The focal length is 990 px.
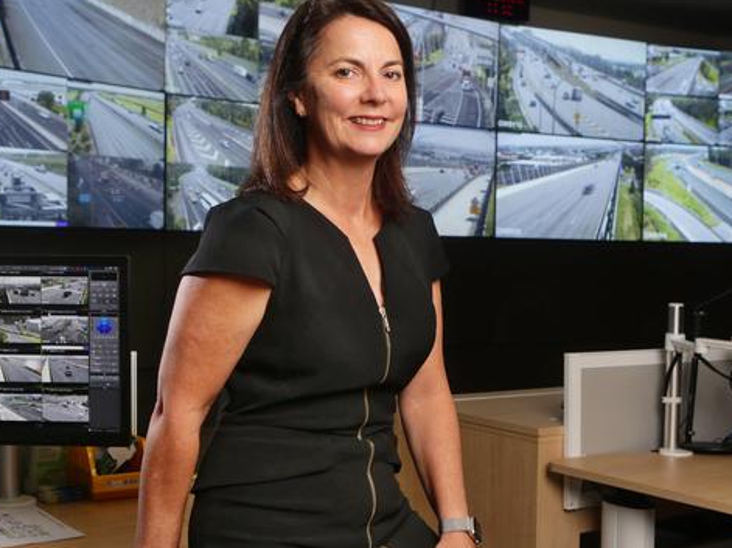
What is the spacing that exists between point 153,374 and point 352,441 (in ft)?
6.45

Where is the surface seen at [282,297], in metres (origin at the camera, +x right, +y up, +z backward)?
(-0.11, -0.03, -1.24)

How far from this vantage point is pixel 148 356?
3.14 m

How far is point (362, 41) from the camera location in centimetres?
129

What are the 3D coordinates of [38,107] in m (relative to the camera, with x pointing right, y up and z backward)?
(-0.91, 0.46, -2.77)

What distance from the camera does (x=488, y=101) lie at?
153 inches

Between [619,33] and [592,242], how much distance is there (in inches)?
39.6

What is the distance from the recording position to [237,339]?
1.22 m

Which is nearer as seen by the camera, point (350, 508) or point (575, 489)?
point (350, 508)

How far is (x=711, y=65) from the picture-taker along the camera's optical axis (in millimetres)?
4534

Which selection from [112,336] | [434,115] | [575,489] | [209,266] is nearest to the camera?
[209,266]

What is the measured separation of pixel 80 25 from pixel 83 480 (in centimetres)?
137

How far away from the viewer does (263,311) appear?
123 cm

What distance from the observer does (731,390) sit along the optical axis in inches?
110

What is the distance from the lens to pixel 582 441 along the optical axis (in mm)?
2507

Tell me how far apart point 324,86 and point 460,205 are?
2.56 m

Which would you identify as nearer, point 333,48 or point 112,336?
point 333,48

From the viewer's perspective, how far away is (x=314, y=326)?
4.11ft

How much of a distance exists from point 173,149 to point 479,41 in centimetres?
141

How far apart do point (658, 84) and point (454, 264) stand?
133 cm

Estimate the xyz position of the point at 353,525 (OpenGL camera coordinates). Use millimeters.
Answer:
(-16, -328, -1287)

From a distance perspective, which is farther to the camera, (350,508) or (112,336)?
(112,336)

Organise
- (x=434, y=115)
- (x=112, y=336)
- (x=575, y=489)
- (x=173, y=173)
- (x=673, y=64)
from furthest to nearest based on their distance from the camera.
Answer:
1. (x=673, y=64)
2. (x=434, y=115)
3. (x=173, y=173)
4. (x=575, y=489)
5. (x=112, y=336)
